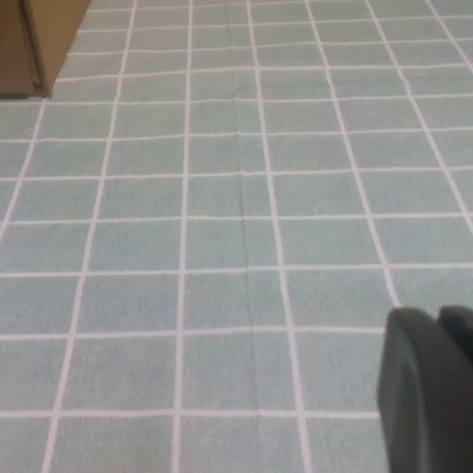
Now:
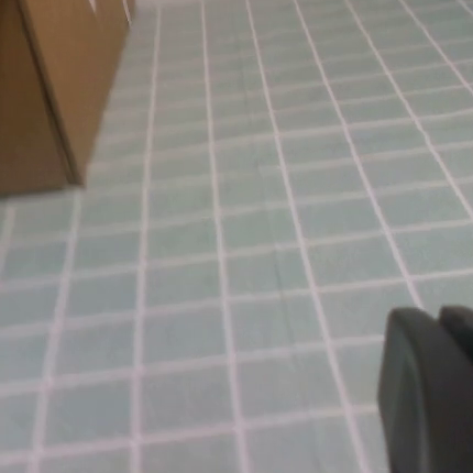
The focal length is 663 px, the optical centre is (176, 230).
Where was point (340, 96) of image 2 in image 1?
[325, 37]
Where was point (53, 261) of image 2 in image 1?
[12, 169]
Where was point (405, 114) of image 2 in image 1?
[388, 62]
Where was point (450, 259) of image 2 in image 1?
[418, 203]
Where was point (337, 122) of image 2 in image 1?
[319, 62]
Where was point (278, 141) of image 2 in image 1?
[258, 75]
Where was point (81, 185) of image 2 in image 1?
[47, 96]
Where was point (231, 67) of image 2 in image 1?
out of view
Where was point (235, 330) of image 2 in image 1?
[195, 253]
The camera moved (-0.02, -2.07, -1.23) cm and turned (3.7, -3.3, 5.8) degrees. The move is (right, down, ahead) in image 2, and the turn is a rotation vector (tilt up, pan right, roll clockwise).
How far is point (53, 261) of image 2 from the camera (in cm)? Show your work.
Same point in image 1: (12, 169)
Lens distortion: small
Corrected for the turn = (12, 169) rotated by (-3.7, 3.3, -5.8) degrees = (49, 227)
Parallax in y = 227 - 261 = -34 px
Pixels from centre = 227 - 230 = -3 px
Depth = (focal length · move down - pixels from centre · move ahead) / parallax = (663 · (-2.07) - (-3) · (-1.23)) / (-34) = (-1372.41 - 3.69) / (-34) = -1376.1 / (-34) = 40.5 cm
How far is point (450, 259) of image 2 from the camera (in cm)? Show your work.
Same point in image 1: (418, 203)
Lens distortion: small
Corrected for the turn = (418, 203) rotated by (-3.7, 3.3, -5.8) degrees = (460, 219)
Parallax in y = 219 - 259 = -40 px
Pixels from centre = 219 - 230 = -11 px
Depth = (focal length · move down - pixels from centre · move ahead) / parallax = (663 · (-2.07) - (-11) · (-1.23)) / (-40) = (-1372.41 - 13.53) / (-40) = -1385.94 / (-40) = 34.6 cm
